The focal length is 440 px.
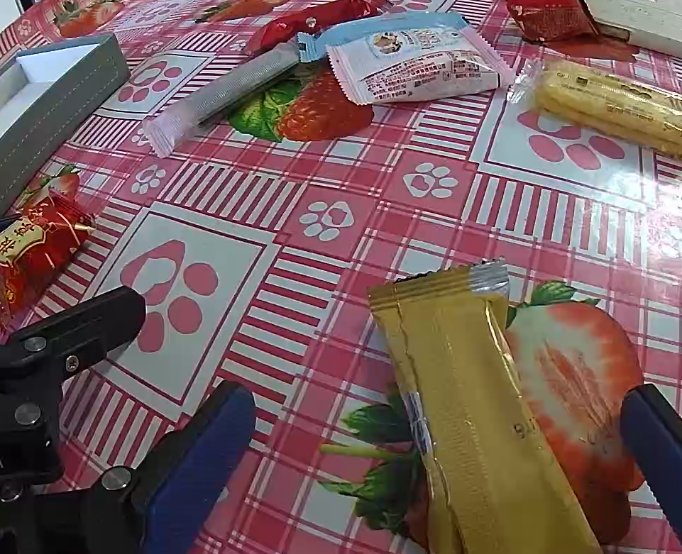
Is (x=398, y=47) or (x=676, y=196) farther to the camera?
(x=398, y=47)

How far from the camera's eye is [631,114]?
140mm

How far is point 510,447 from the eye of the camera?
87 millimetres

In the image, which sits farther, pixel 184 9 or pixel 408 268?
pixel 184 9

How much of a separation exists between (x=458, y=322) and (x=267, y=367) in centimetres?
5.7

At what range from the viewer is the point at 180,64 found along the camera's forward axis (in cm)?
25.3

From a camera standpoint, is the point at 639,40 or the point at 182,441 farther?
the point at 639,40

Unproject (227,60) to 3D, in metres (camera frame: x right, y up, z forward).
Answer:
(-0.076, 0.130, 0.242)

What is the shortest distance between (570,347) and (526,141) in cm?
8.9

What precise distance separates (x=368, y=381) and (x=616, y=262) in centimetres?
8.8

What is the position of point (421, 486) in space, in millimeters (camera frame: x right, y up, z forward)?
(18, -53, 100)

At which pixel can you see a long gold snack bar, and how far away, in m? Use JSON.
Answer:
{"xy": [480, 449], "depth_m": 0.089}

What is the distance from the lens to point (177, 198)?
17.5 cm

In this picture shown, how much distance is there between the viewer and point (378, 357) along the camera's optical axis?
121 mm

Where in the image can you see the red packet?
(33, 251)

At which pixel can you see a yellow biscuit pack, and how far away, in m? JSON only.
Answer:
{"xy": [622, 113], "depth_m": 0.141}

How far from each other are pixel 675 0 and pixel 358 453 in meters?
0.389

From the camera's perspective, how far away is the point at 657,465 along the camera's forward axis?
72 mm

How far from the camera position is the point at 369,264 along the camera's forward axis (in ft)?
0.456

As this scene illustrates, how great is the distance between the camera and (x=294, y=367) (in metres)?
0.124

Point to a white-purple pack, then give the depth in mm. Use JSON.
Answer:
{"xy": [417, 67], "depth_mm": 172}
